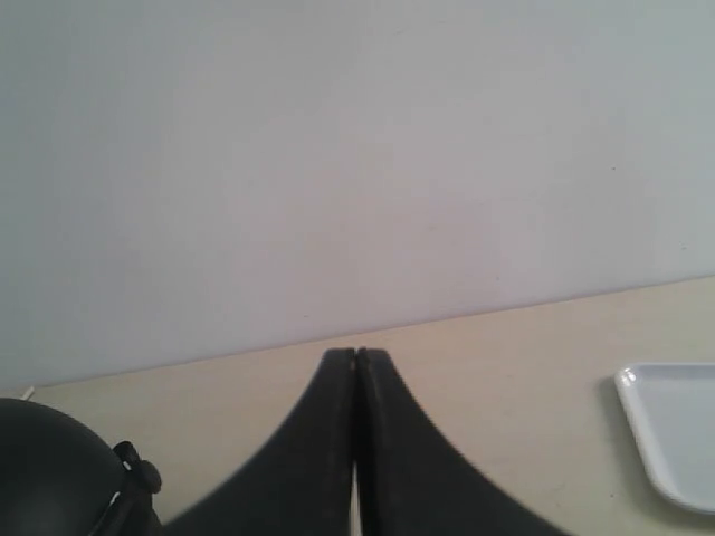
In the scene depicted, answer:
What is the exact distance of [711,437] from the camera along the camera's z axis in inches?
16.76

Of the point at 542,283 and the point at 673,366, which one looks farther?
the point at 542,283

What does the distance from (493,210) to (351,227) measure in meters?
0.166

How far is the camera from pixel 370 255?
650 mm

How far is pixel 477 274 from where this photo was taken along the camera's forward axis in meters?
0.671

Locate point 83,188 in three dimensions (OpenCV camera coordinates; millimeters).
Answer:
(-295, -60, 602)

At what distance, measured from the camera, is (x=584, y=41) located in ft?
1.856

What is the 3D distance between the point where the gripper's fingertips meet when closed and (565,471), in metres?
0.367

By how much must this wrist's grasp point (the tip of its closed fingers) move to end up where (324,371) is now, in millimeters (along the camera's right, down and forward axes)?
(-7, -8, -17)

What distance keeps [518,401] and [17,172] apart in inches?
22.22

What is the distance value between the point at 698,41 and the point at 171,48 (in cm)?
53.6

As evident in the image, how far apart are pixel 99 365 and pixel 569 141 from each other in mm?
616

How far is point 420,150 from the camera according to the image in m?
0.603

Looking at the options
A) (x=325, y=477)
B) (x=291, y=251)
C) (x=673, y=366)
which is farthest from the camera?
(x=291, y=251)

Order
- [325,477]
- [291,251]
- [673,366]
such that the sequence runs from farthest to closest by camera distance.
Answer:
[291,251]
[673,366]
[325,477]

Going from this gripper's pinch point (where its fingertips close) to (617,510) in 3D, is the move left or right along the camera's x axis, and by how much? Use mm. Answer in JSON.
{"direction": "right", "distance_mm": 176}

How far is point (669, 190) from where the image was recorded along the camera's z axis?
63.7cm

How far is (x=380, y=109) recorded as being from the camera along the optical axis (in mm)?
582

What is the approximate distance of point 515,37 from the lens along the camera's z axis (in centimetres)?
56.0

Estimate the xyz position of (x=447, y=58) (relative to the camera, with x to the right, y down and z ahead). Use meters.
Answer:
(0.094, -0.189, 0.565)

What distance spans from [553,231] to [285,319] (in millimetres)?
340

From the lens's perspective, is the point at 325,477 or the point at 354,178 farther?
the point at 354,178

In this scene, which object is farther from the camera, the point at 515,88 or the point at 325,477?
the point at 515,88

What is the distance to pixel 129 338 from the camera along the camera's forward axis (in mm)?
676

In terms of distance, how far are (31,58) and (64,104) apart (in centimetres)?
5.0

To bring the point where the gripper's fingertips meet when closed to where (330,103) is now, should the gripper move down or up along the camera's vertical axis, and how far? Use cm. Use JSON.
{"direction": "up", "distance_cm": 17.9}

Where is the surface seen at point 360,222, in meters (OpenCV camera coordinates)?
(0.006, -0.024, 0.633)
